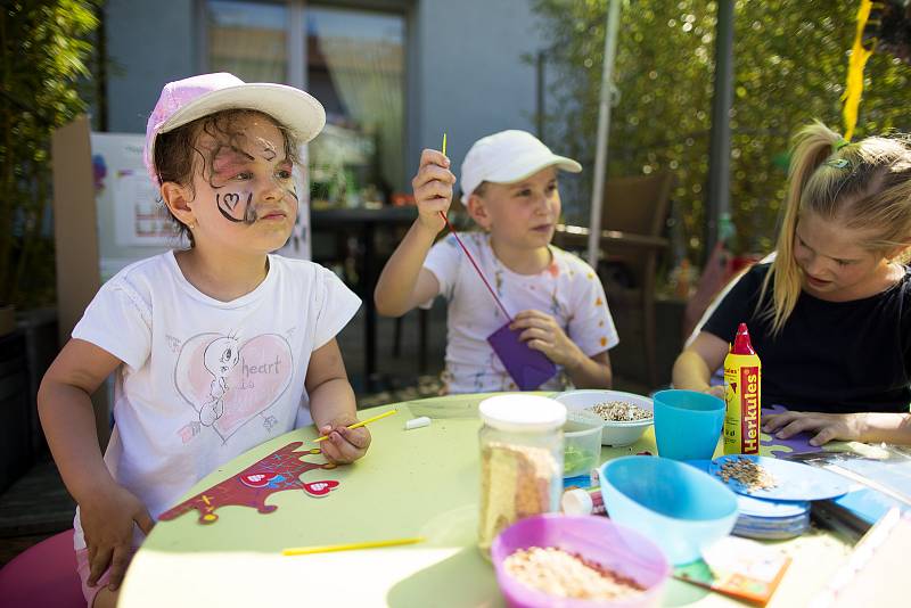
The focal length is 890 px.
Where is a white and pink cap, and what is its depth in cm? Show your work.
Pixel: (229, 97)
Opposite edges: (152, 113), (318, 101)
Size in the image = sqrt((318 - 152)^2 + (113 - 101)^2) = 166 px
Actual size: about 23.4 cm
Depth = focal length * actual size / size in the image = 890 * 23.4 / 166 = 125.5 cm
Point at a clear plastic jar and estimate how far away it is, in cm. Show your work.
Pixel: (518, 461)
Opposite edges: (487, 553), (532, 395)
Size in the image = sqrt((532 - 487)^2 + (553 - 395)^2) = 164 px
Actual size: about 15.1 cm
Depth = focal length * actual size / size in the image = 890 * 15.1 / 164 = 81.9 cm
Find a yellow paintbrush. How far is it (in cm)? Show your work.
Pixel: (349, 547)
Opposite edges: (281, 552), (423, 540)
Size in the image = sqrt((423 - 281)^2 + (552 - 540)^2) = 143 px
Actual size: about 13.7 cm
Depth = focal length * actual size / size in the image = 890 * 13.7 / 143 = 85.3 cm
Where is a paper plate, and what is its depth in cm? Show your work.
Pixel: (786, 479)
Opposite edges: (708, 469), (847, 489)
Size in the image = sqrt((847 - 708)^2 + (489 - 469)^2) = 140 px
Actual size: about 15.3 cm
Depth = focal length * actual size / size in the image = 890 * 15.3 / 140 = 97.3 cm
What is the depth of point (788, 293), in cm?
150.9
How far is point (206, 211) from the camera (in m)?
1.27
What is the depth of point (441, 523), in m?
0.92
